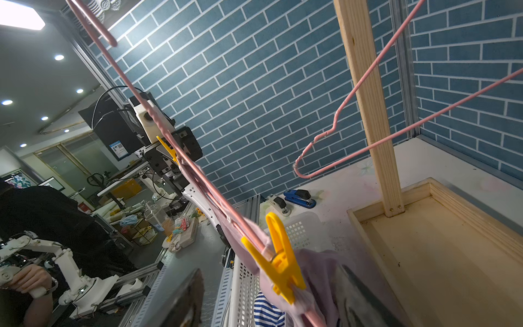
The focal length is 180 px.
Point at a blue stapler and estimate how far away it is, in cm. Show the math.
Location: (298, 196)
Edge pixels: (284, 191), (315, 202)
Apparent span = √((315 − 284)² + (202 − 191)²) = 33 px
Actual span ≈ 13.6 cm
Depth = focal length × actual span ÷ apparent span = 180 × 13.6 ÷ 33 = 74.2 cm
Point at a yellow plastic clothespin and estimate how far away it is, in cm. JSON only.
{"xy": [282, 270], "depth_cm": 10.9}
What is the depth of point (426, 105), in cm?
66.6
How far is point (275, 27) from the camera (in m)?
0.634
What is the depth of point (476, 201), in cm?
45.3
